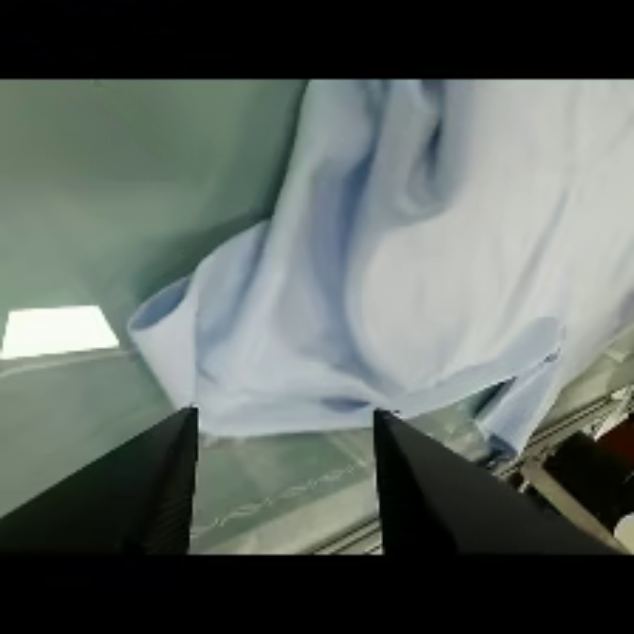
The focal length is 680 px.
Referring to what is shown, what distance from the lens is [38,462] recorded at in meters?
0.23

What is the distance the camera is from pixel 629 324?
706 millimetres

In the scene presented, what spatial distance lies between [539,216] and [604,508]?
41.1cm

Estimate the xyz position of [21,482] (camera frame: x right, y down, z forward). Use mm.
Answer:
(-93, 52, 229)

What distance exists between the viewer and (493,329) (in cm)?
44.2

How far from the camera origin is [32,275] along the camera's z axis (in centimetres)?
19.2

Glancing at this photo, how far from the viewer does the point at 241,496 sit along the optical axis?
33.8cm

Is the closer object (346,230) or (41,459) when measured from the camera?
(41,459)

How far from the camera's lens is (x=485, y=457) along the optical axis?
2.015 ft

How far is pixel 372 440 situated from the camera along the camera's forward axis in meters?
0.41

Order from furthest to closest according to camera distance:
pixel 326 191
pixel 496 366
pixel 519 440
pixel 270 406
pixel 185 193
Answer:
pixel 519 440 > pixel 496 366 > pixel 270 406 > pixel 326 191 > pixel 185 193

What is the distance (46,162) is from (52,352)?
0.198 ft

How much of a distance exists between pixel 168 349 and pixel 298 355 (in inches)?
3.26

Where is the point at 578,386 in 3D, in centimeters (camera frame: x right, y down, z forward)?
(30.2, 6.3, 72.4)

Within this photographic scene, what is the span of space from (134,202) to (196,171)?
0.02 m

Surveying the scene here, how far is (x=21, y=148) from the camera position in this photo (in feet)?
0.56

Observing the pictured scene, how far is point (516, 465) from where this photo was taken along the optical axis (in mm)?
659

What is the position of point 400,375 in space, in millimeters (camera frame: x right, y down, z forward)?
(58, 26, 377)

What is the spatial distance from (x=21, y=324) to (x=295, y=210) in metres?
0.11

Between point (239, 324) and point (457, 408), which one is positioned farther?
point (457, 408)

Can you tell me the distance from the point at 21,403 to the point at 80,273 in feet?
0.15

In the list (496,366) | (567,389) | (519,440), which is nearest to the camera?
(496,366)

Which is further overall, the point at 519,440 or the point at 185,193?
the point at 519,440
